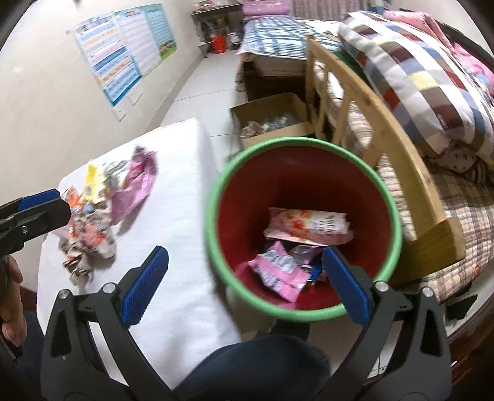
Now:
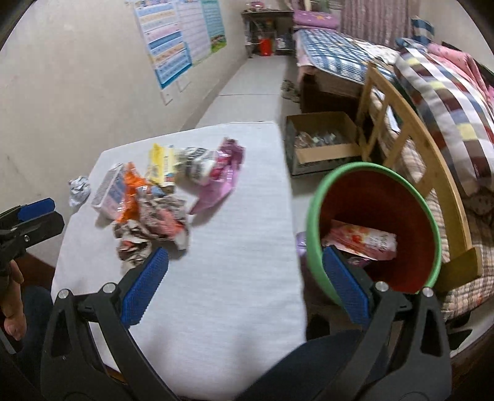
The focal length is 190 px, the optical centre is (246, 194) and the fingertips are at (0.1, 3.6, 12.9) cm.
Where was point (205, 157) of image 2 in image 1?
[124, 169]
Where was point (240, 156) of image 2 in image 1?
[152, 161]
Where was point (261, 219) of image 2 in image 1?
[171, 220]
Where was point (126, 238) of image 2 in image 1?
[69, 254]
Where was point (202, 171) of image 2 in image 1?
[118, 183]
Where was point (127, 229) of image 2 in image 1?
[70, 246]
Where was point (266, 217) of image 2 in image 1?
[175, 218]
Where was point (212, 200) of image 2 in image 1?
[124, 209]
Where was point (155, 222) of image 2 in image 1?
[82, 237]
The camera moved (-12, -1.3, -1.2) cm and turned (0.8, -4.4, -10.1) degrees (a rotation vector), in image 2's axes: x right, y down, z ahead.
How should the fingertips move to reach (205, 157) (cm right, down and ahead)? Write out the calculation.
Same point in image 1: (124, 169)
Lens distortion: too large to triangulate
Depth by eye: about 31.9 cm
Right of the camera: about -7.1 cm
Down from the camera: about -6.3 cm
From the fingertips = (right, down, depth) - fingertips = (-7.1, -6.3, 31.9) - (0.1, 3.6, 12.9) = (-7.2, -9.9, 19.0) cm
Between the fingers? no
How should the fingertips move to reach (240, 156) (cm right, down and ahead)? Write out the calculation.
Same point in image 1: (152, 161)
Lens distortion: too large to triangulate
Depth by eye: about 32.8 cm
Right of the camera = (x - centre x) * depth / focal length = (240 - 246) * 32.8 / 190 = -1.0 cm
Down from the camera = (y - centre y) * depth / focal length = (156 - 194) * 32.8 / 190 = -6.6 cm
From the fingertips = (right, down, depth) - fingertips = (-1.0, -6.6, 32.8) - (0.1, 3.6, 12.9) = (-1.1, -10.2, 19.9) cm
Between the fingers? no
